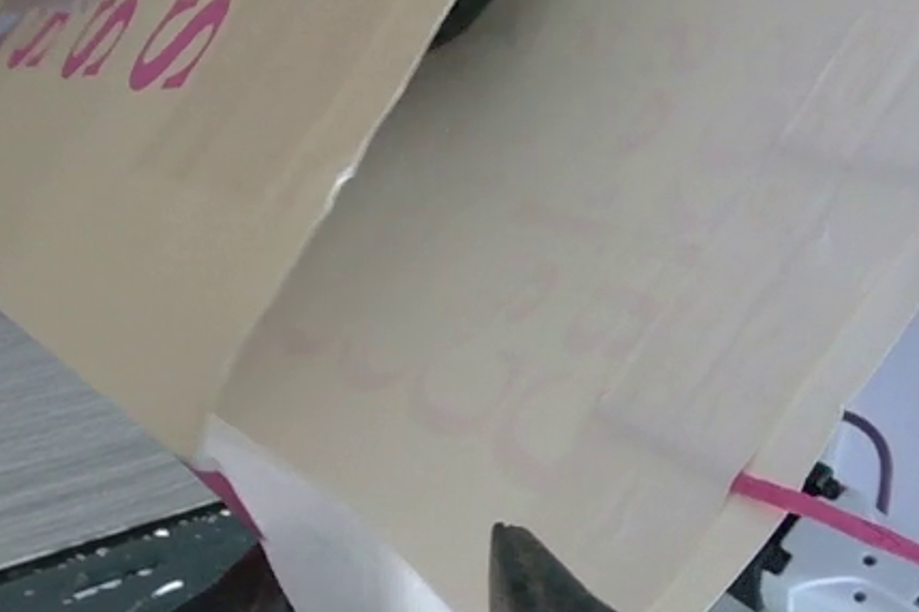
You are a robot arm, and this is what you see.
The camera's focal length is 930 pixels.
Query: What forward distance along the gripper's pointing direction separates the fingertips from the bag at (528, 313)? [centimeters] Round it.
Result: 9cm
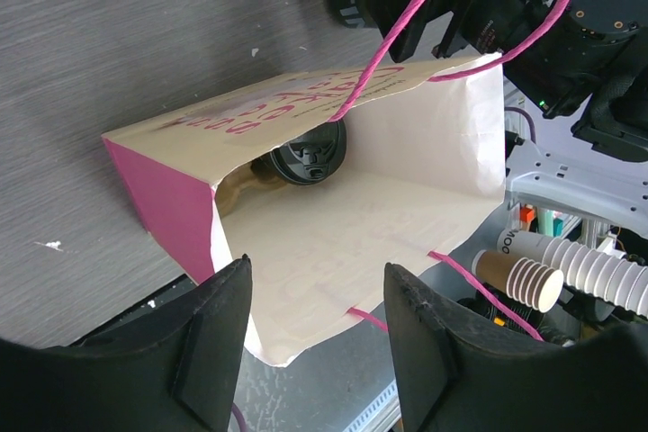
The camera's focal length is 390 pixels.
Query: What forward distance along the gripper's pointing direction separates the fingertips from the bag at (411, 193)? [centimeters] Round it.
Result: 16cm
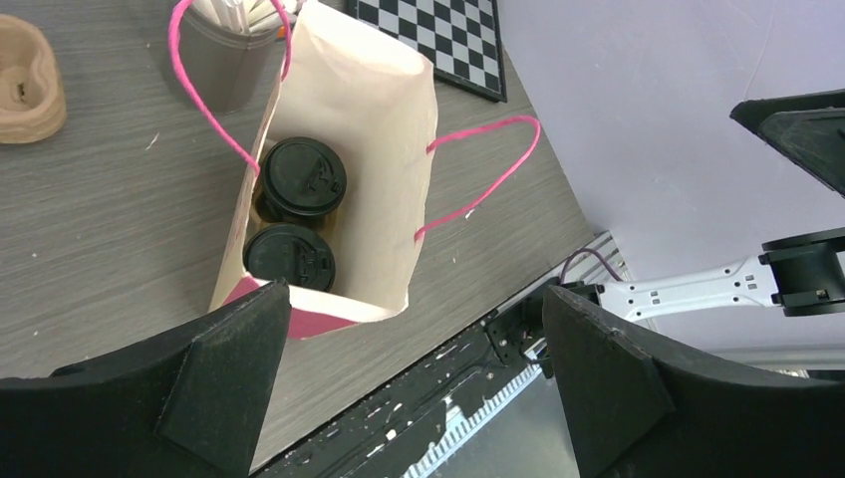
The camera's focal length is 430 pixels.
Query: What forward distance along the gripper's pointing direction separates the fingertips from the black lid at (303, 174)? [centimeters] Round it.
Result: 26cm
